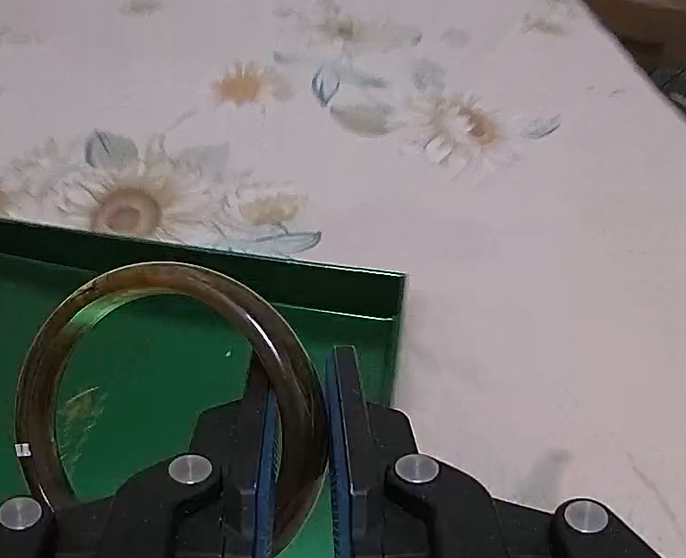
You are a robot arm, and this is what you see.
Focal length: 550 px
Work out how far the point at column 576, row 27 is from the camera's viewpoint.
Answer:
~0.648 metres
The point at column 436, row 391 farther than the point at column 210, row 464 by?
Answer:
~0.187 metres
From where this photo was taken, how far away is the point at column 646, row 467?
Answer:
~0.227 metres
Tell me the distance between the camera and the point at column 557, row 194.
Answer:
~0.382 metres
What's the range from the camera to the point at column 55, row 193?
Answer:
~0.362 metres
